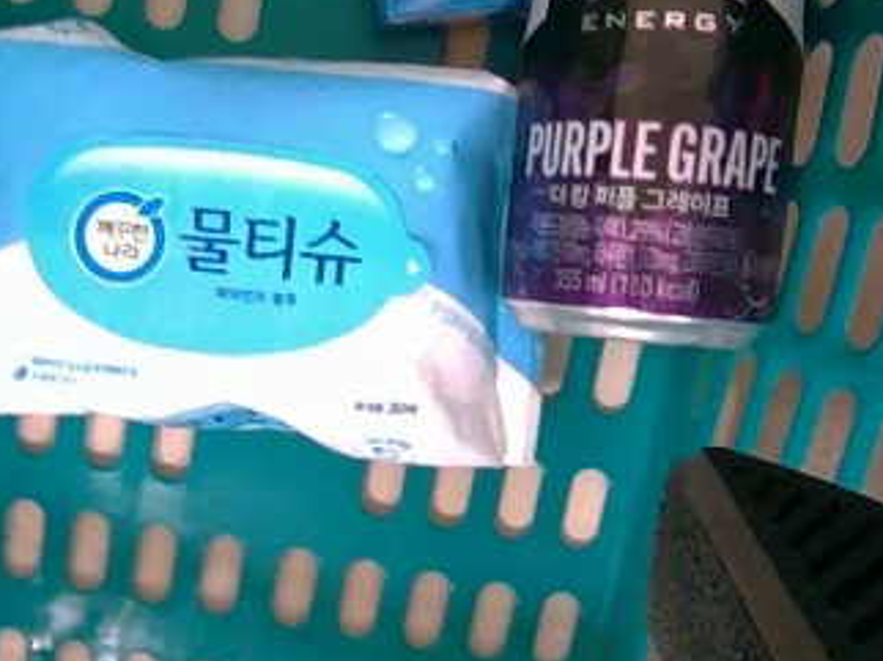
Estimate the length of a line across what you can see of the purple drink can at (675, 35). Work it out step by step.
Actual size: about 5.3 cm
Endpoints: (526, 19), (801, 50)
Size in the image = sqrt((801 - 526)^2 + (50 - 19)^2) = 277 px
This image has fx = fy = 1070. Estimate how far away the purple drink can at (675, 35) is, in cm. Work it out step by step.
Depth = focal length * actual size / size in the image = 1070 * 5.3 / 277 = 20.5 cm
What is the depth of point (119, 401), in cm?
22.8
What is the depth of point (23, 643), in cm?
29.1
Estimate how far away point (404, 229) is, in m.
0.23
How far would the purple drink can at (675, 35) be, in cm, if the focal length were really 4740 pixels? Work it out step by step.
Depth = focal length * actual size / size in the image = 4740 * 5.3 / 277 = 90.7 cm
